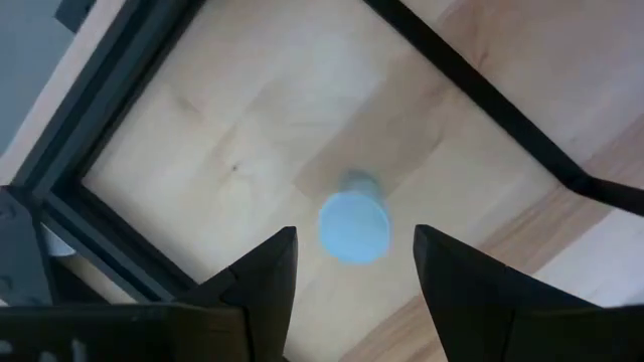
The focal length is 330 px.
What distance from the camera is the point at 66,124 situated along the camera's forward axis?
0.17 m

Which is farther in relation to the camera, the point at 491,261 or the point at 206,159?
the point at 206,159

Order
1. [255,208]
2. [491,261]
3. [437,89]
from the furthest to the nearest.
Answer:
[255,208] → [437,89] → [491,261]

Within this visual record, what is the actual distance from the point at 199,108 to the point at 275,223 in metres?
0.08

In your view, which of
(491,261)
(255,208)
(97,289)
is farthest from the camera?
(97,289)

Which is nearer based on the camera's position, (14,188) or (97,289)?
(14,188)

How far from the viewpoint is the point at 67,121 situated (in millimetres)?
168

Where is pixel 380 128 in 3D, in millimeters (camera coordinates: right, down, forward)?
(29, -29, 170)

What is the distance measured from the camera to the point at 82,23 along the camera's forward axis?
17.4 centimetres

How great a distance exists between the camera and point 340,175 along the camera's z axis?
0.18 metres

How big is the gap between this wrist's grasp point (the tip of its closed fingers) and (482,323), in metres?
0.05

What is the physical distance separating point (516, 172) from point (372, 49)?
97 millimetres

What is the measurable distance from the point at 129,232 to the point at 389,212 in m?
0.15

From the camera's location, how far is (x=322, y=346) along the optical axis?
0.20m

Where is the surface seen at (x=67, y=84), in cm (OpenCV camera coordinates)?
(-14.4, -5.6, 18.0)

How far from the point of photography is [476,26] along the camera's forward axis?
0.513ft

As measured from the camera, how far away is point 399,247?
0.594 feet

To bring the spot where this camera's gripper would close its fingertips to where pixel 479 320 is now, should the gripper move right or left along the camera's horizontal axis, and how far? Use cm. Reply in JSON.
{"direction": "right", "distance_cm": 2.3}

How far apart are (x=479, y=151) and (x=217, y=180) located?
0.14m

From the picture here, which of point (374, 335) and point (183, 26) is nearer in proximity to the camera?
point (183, 26)

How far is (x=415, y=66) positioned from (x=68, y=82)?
18.9 cm

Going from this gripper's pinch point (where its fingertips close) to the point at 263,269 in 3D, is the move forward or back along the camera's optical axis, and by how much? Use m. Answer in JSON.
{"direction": "back", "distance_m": 0.036}

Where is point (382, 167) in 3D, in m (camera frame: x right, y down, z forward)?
(0.031, -0.009, 0.174)

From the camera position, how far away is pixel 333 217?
0.397 feet

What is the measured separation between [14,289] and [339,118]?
0.21 metres

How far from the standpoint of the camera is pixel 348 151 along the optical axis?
17.4cm

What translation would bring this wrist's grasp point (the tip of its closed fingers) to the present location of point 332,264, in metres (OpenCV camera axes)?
(-0.006, 0.027, 0.077)
